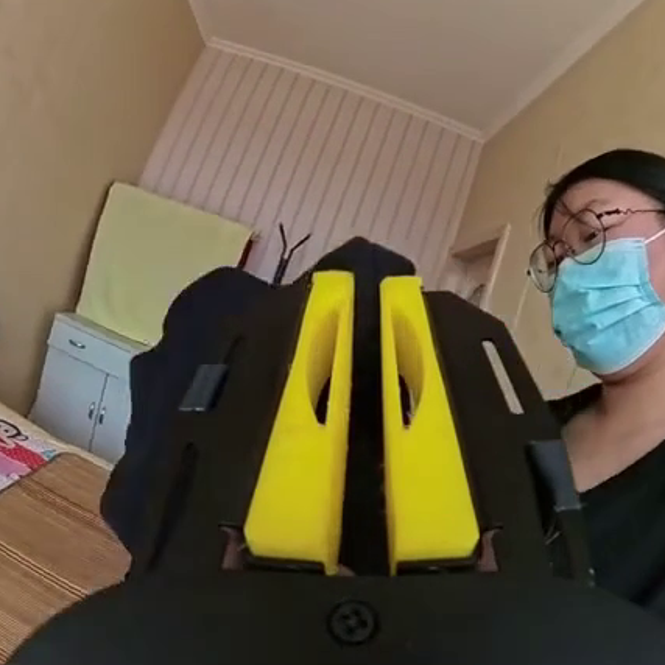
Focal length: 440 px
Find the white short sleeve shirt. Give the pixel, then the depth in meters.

Not in view

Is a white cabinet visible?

Yep

